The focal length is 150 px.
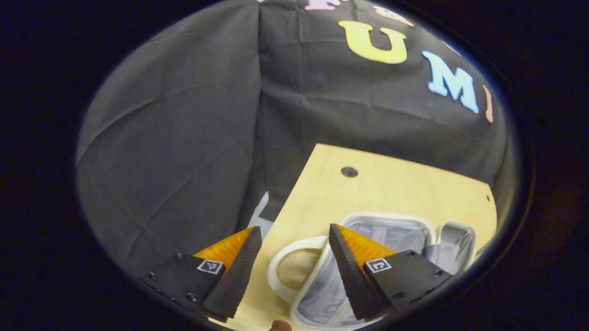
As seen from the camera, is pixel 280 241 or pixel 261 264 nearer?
pixel 261 264

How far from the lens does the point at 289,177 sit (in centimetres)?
110.7

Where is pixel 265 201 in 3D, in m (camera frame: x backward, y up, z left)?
(-1.291, -0.328, 0.262)

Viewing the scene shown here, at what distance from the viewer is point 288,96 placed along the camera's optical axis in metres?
0.77

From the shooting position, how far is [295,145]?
36.89 inches

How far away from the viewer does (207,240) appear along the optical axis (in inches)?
25.91

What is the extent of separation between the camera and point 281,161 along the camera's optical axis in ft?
3.45

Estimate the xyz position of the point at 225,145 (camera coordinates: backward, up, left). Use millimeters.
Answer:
(-714, 150, 367)

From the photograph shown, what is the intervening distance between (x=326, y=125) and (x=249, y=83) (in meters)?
0.55

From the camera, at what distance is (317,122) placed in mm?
794

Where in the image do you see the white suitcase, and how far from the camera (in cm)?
(368,220), 29.5 cm

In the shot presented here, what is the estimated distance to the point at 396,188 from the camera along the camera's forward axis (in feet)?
1.41

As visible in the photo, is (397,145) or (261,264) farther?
(397,145)

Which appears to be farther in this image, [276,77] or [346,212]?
[276,77]

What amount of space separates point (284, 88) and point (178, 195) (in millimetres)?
852

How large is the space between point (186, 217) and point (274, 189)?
0.80 m

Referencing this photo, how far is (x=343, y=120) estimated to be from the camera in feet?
2.38

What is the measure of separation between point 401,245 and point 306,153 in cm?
79.1
